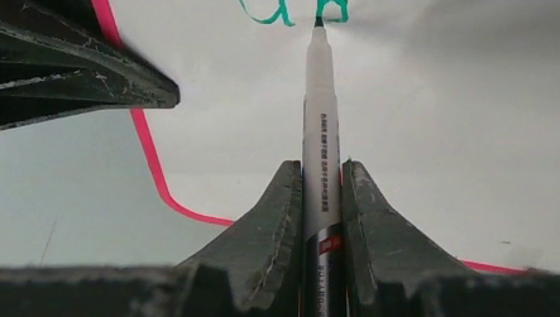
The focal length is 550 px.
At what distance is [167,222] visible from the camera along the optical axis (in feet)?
1.152

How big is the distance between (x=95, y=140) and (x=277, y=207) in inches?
10.54

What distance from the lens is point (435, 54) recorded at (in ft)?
0.602

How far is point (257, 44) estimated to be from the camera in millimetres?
199

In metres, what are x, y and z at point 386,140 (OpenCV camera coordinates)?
(0.046, -0.008, 0.231)

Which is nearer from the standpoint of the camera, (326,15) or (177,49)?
(326,15)

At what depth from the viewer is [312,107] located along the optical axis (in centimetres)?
14.3

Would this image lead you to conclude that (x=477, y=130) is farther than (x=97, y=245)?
No

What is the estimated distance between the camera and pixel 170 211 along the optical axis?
1.148 feet

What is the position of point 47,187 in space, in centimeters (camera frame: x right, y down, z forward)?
(-14.6, 1.8, 36.0)

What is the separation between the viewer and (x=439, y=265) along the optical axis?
0.082m

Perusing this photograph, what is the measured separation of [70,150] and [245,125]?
0.161m

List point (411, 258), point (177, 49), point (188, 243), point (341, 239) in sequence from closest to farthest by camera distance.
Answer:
point (411, 258)
point (341, 239)
point (177, 49)
point (188, 243)

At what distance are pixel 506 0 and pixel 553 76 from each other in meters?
0.039

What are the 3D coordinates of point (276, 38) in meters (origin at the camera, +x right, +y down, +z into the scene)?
(-0.001, -0.043, 0.194)

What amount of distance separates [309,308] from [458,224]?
190mm

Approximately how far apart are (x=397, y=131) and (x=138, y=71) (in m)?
0.107

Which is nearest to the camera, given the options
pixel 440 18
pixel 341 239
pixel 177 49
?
pixel 341 239

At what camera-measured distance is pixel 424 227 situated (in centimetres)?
28.7

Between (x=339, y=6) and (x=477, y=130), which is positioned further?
(x=477, y=130)

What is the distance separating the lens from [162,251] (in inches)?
13.94

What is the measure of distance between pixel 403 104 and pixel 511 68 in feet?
0.143

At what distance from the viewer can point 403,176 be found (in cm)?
25.1
